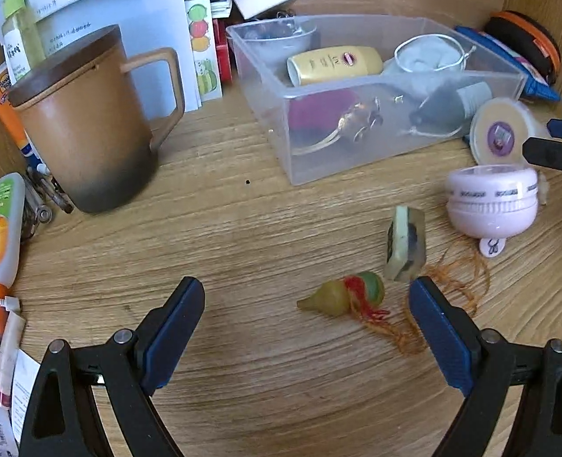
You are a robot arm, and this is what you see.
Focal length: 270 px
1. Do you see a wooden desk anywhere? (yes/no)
yes
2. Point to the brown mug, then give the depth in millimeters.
(88, 119), 118 mm
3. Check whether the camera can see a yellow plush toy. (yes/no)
no
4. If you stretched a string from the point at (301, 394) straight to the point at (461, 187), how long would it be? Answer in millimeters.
approx. 133 mm
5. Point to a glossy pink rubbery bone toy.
This photo doesn't show any glossy pink rubbery bone toy.
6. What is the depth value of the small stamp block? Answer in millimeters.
approx. 123 mm
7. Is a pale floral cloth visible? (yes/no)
no
